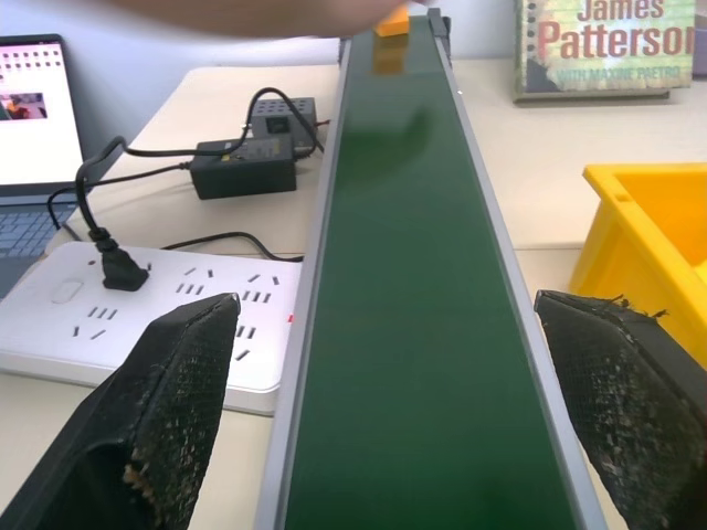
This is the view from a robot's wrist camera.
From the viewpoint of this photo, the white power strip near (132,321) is 24 cm away.
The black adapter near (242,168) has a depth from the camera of 37 cm.
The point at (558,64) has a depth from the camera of 45 cm.
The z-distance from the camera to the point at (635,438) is 7 cm.
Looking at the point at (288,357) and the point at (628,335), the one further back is the point at (288,357).
